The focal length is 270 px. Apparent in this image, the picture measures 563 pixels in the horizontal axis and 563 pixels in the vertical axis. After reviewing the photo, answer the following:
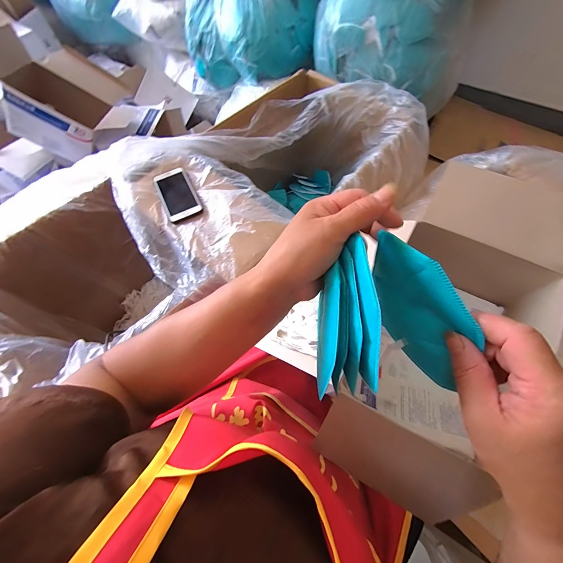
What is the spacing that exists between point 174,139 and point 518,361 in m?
0.823

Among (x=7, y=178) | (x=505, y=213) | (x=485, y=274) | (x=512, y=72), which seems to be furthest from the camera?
(x=512, y=72)

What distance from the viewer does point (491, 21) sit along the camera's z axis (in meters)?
1.187

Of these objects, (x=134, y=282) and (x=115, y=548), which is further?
(x=134, y=282)

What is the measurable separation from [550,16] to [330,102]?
117.2 centimetres

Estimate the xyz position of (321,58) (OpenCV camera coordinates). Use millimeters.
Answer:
(156, -866, 1057)

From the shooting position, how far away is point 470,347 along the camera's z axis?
196mm

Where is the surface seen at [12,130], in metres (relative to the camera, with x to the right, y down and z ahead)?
(-0.982, -0.553, 0.993)

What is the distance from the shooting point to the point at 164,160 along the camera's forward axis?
2.265 feet

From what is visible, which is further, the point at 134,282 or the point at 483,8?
the point at 483,8

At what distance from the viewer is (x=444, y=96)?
3.904ft

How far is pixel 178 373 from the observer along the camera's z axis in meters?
0.269

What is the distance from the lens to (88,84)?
126.2cm

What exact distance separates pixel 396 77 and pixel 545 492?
3.991 feet

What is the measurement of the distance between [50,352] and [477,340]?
2.288ft

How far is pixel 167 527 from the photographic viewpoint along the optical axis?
15.2 centimetres

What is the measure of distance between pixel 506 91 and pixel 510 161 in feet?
3.462

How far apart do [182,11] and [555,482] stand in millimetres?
1864

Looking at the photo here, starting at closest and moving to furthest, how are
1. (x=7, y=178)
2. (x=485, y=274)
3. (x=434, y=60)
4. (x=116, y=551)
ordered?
(x=116, y=551), (x=485, y=274), (x=434, y=60), (x=7, y=178)

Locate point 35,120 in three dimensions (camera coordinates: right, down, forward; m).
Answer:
(-0.851, -0.555, 0.940)

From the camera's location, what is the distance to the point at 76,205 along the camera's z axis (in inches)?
26.09

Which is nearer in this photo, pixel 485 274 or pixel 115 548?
pixel 115 548

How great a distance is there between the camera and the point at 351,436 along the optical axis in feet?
1.053
